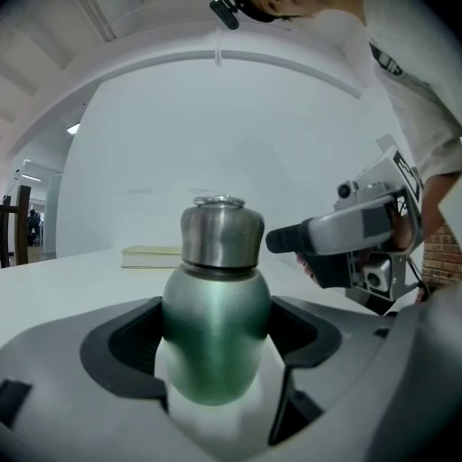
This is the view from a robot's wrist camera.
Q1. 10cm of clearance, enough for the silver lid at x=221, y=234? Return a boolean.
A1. true

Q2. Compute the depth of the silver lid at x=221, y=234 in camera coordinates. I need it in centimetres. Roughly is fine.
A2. Depth: 7cm.

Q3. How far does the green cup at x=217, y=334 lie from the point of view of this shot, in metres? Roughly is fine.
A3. Looks like 0.07m.

